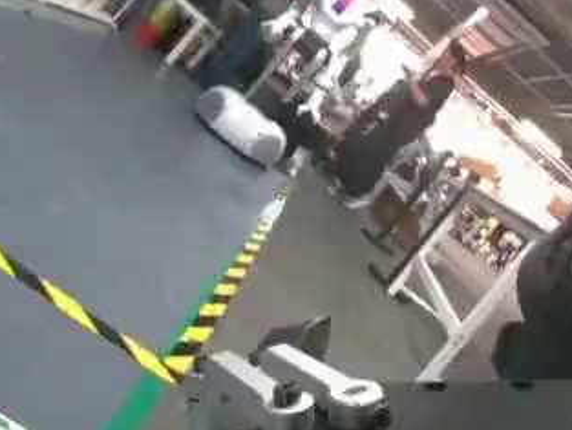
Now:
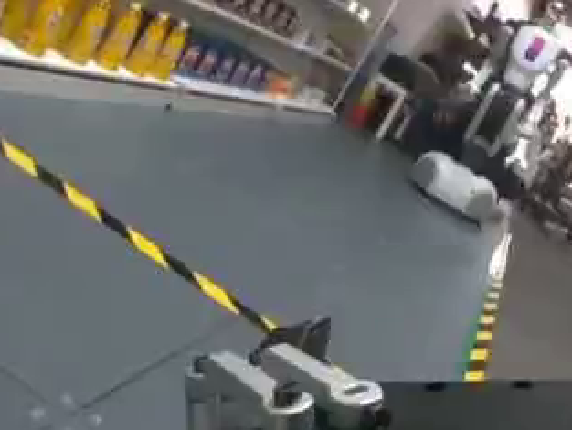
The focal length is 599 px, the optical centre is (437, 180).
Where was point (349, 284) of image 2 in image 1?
[86, 204]
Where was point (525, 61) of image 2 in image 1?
[331, 11]
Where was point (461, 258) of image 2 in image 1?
[233, 202]
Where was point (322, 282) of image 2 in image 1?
[50, 197]
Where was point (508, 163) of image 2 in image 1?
[301, 112]
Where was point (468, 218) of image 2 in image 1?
[252, 161]
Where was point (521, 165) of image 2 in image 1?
[313, 116]
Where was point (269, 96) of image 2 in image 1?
out of view
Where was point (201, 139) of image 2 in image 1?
out of view
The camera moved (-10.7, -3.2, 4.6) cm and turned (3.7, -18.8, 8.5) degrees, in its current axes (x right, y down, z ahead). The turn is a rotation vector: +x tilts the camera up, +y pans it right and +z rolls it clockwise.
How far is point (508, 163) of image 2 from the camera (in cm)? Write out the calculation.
Same point in image 1: (301, 112)
Lens distortion: small
Corrected for the turn = (301, 112) rotated by (-3.7, 18.8, -8.5) degrees = (494, 158)
Parallax in x = 494 - 508 = -14 px
Pixels from centre = 494 - 437 = 57 px
Depth = (focal length * move right - pixels from centre * move ahead) / parallax = (599 * (-10.7) - 57 * 4.6) / (-14) = (-6409.3 - 262.2) / (-14) = -6671.5 / (-14) = 476.5 cm
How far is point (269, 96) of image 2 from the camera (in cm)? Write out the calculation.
Same point in image 1: out of view, so can't triangulate
Estimated depth ~ 377.0 cm
